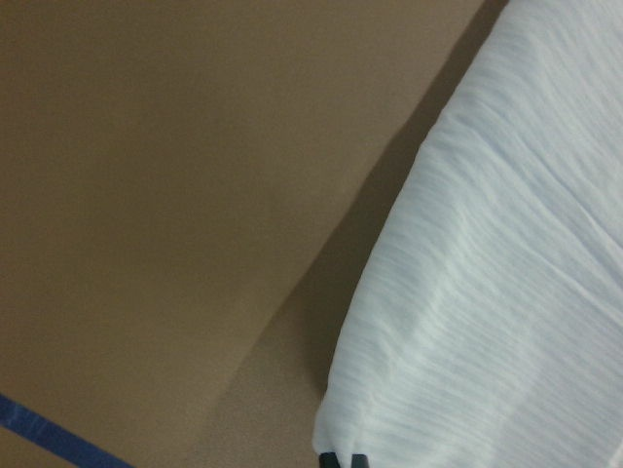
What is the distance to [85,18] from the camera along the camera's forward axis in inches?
6.36

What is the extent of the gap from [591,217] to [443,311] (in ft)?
0.283

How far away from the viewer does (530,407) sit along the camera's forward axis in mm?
215

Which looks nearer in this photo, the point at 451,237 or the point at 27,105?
the point at 27,105

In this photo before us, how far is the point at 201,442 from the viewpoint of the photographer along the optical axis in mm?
184

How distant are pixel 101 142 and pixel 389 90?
115 mm

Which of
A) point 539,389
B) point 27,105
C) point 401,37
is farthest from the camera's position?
point 539,389

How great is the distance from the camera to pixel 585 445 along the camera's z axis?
0.225 metres

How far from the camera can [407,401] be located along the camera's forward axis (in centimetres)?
19.5

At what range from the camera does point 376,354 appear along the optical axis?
0.181 metres

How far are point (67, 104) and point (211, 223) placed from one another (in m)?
0.066

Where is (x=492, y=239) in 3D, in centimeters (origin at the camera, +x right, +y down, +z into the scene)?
(7.9, 0.1, 19.9)

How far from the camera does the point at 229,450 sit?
18.7 centimetres

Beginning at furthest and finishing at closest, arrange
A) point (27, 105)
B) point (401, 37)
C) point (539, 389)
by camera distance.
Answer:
point (539, 389)
point (401, 37)
point (27, 105)

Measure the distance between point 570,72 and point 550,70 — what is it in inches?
0.46

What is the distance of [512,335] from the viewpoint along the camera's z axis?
0.208 m

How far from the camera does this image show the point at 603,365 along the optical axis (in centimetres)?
22.2

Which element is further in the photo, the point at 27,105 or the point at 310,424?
the point at 310,424

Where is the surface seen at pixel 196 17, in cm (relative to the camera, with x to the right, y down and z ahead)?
(-4.4, -8.3, 17.0)

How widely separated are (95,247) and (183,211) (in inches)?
1.36

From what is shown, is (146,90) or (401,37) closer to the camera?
(146,90)

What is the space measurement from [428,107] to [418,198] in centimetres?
4.0

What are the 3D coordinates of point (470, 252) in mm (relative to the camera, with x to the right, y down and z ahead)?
(69, 7, 197)
